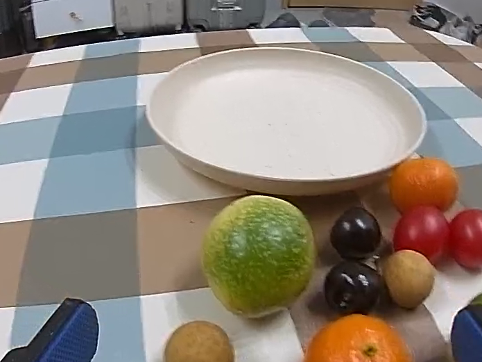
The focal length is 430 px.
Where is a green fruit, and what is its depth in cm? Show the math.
Location: (259, 244)
Edges: (238, 199), (279, 308)
Size in pixels = √((279 − 238)² + (308 − 199)²) = 116 px
Physical size ≈ 5.0 cm
Distance = focal length × physical size / size in pixels = 430 × 5.0 / 116 = 18.5 cm
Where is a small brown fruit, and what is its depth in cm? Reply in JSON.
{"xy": [198, 351], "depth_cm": 14.8}
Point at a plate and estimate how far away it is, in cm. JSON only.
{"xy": [282, 121], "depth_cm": 33.0}
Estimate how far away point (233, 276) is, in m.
0.167
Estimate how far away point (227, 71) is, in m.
0.375
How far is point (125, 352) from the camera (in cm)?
17.2
